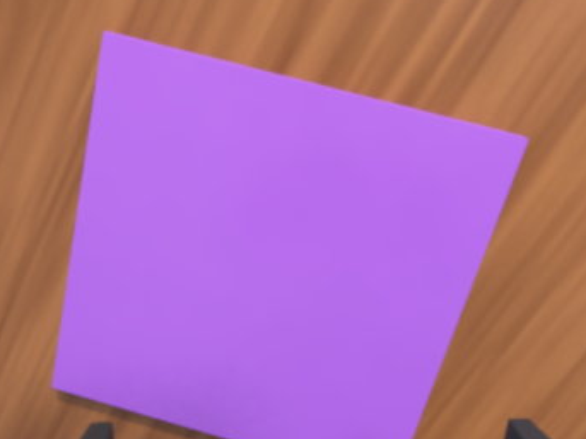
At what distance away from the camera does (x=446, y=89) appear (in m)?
0.125

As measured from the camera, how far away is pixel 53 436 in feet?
0.521

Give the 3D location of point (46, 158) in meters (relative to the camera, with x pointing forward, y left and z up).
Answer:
(0.135, 0.059, 0.015)

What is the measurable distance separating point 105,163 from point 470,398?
10.4 centimetres

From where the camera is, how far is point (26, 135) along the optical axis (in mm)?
134

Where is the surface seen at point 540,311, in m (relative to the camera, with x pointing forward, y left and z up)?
(0.138, -0.056, -0.021)

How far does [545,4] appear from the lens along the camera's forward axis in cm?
11.9

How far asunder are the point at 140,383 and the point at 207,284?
3.4 cm

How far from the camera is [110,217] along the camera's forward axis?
0.441 feet

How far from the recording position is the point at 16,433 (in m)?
0.160

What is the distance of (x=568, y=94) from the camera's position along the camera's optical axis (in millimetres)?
123

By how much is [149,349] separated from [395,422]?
0.063 meters

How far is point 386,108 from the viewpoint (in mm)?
123
